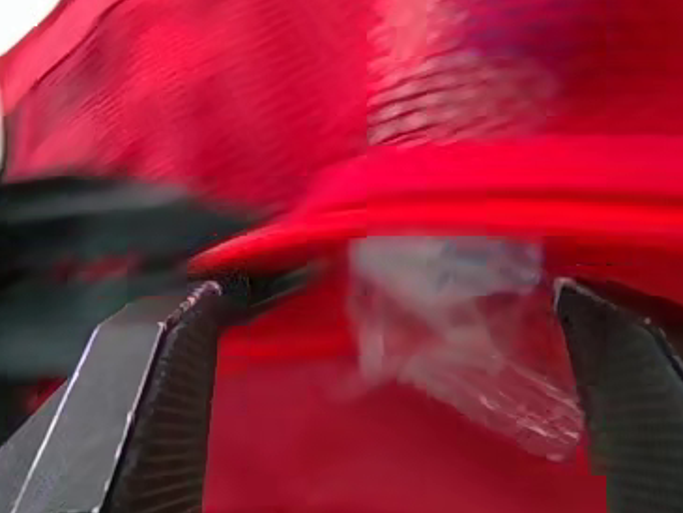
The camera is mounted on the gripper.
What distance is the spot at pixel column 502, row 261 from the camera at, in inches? 4.3 inches.
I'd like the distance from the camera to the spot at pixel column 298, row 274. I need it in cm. 12.2 centimetres.
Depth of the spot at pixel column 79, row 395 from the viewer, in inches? 2.6 inches.
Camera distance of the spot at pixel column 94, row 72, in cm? 21.6 centimetres.
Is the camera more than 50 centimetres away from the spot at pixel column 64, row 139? No.
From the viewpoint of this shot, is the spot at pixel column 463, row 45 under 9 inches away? Yes.
